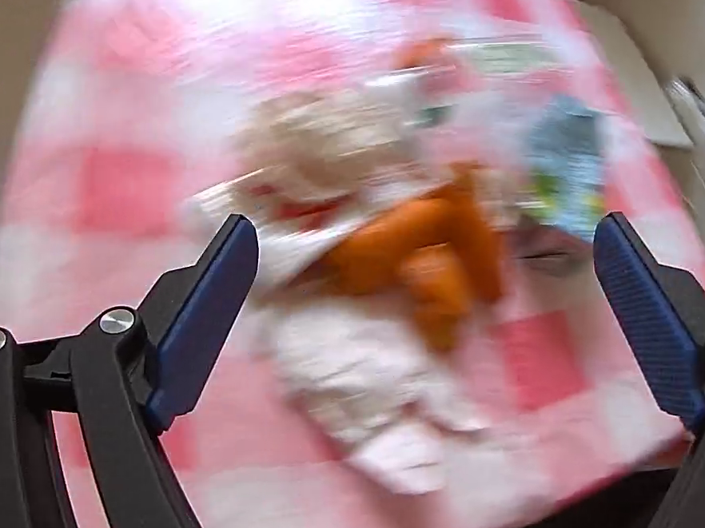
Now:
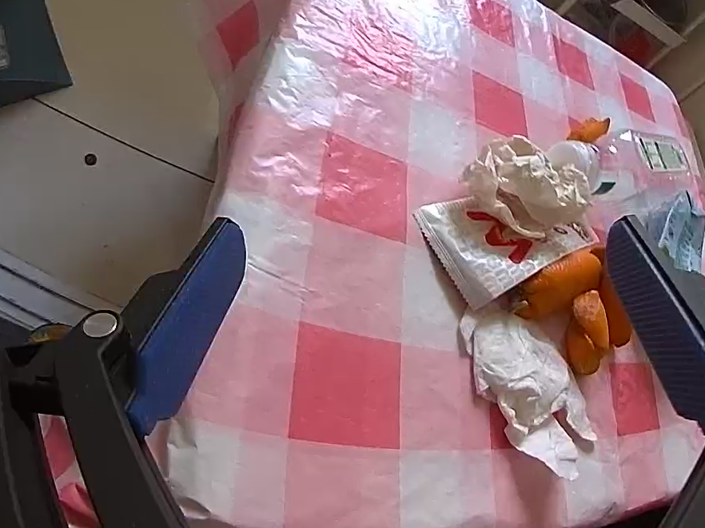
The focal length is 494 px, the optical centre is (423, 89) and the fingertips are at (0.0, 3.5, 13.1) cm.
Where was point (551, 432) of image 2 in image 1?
[400, 432]
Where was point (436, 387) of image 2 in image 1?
[228, 397]
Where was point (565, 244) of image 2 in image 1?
[386, 196]
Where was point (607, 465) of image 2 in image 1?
[514, 452]
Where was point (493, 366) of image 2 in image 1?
[292, 365]
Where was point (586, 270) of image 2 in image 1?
[418, 222]
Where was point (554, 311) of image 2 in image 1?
[386, 280]
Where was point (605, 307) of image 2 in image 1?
[464, 262]
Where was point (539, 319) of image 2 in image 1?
[369, 293]
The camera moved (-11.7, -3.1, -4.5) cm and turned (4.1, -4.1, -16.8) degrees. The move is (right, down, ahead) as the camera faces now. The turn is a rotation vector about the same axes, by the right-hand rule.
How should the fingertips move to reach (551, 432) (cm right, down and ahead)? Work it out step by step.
In image 1: (400, 432)
Lens distortion: too large to triangulate
Depth ≈ 22.4 cm
Right of the camera ≈ 7.3 cm
Down from the camera ≈ 19.5 cm
Offset = (right, down, depth) - fingertips = (7.3, 19.5, 22.4) - (0.0, 3.5, 13.1) = (7.3, 16.0, 9.3) cm
Between the fingers? no
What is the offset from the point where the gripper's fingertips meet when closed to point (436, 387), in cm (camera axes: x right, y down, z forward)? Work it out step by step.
In image 1: (228, 397)
Lens distortion: too large to triangulate
Depth ≈ 21.9 cm
Right of the camera ≈ 0.7 cm
Down from the camera ≈ 15.2 cm
Offset = (right, down, depth) - fingertips = (0.7, 15.2, 21.9) - (0.0, 3.5, 13.1) = (0.7, 11.7, 8.8) cm
Between the fingers? no
